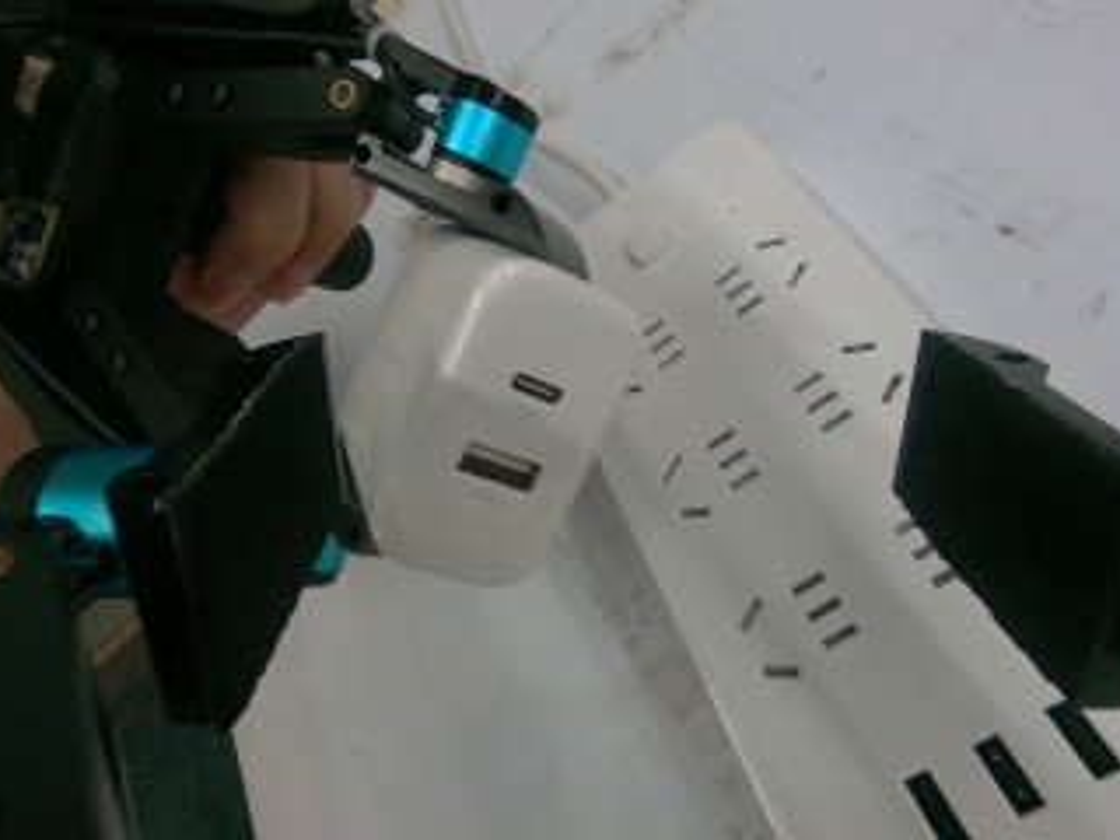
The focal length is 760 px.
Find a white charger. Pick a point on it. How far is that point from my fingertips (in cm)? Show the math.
Where the fingertips would meet: at (619, 463), depth ≈ 11.2 cm
White charger: at (495, 369), depth ≈ 10.5 cm
Forward = object depth − fingertip depth = 10.5 − 11.2 = -0.7 cm
Right of the fingertips ≈ -1.8 cm
Down from the fingertips ≈ -1.3 cm
Distance = √(forward² + right² + down²) = √((-0.7)² + (-1.8)² + (-1.3)²) = 2.3 cm
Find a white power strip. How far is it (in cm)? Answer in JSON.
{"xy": [883, 698], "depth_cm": 14.8}
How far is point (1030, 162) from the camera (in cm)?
21.1
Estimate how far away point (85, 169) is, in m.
0.144
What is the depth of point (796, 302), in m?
0.195
